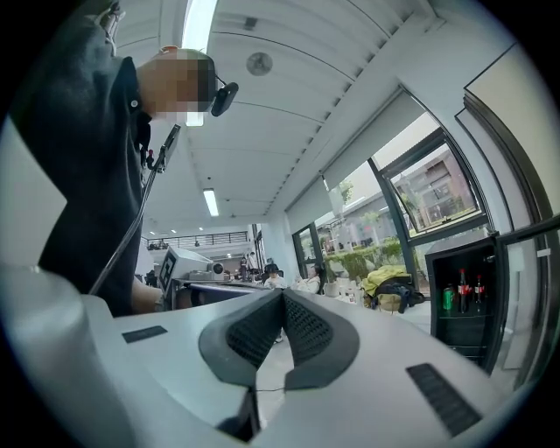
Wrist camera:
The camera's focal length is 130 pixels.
Determine whether pixel (290, 248) is located at a distance greater than 8.6m from the camera.
A) Yes
B) No
Answer: B
Determine whether pixel (324, 220) is located at a distance greater than 1m from the camera.
A) No
B) Yes
Answer: B
Determine whether pixel (253, 213) is located at a distance greater than 10m from the camera.
A) Yes
B) No
Answer: B
